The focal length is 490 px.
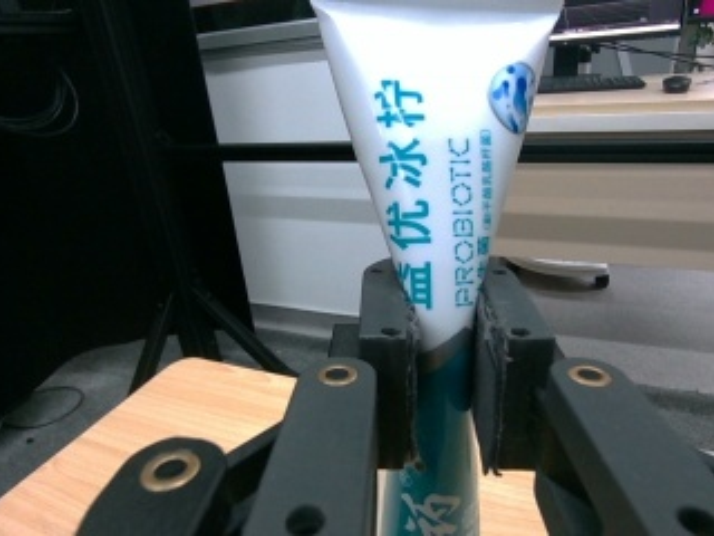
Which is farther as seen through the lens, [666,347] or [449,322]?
[666,347]

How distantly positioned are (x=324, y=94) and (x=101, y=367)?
1045mm

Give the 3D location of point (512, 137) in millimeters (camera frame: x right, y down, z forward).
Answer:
(26, -22, 79)

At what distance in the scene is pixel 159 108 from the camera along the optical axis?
4.017 feet

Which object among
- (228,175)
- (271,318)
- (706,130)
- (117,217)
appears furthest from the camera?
(271,318)

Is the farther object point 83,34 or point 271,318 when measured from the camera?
point 271,318

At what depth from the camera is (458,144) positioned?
7.8 cm

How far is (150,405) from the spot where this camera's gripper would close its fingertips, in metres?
0.456

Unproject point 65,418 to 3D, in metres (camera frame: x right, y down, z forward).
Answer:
(-0.762, 0.397, 1.327)

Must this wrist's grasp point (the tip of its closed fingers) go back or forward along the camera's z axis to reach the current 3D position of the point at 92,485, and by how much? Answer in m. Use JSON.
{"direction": "forward", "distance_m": 0.295}

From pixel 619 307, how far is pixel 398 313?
5.742ft

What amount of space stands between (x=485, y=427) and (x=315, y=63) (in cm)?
128.8

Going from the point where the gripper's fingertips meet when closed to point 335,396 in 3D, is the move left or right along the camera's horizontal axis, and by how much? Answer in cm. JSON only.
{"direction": "left", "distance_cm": 2.0}

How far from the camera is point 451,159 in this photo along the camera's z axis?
0.258 feet

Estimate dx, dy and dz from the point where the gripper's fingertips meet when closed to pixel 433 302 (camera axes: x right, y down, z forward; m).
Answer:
(-0.003, 0.000, -0.025)

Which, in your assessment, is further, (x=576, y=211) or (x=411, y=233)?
(x=576, y=211)

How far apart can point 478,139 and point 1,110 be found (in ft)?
4.342

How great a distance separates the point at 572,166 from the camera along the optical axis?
115.9cm

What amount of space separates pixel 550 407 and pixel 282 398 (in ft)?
1.416

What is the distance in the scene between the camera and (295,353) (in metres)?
1.552

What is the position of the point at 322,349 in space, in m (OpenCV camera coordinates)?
(-0.106, 0.258, 1.552)

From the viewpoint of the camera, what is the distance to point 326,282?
1.575m

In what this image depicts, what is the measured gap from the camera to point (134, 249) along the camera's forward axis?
141.5cm

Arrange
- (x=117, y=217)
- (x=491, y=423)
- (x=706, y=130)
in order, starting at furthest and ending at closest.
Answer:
(x=117, y=217) → (x=706, y=130) → (x=491, y=423)

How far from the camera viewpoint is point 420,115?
3.03 inches

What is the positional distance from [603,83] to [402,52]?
56.54 inches

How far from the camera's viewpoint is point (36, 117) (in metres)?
1.141
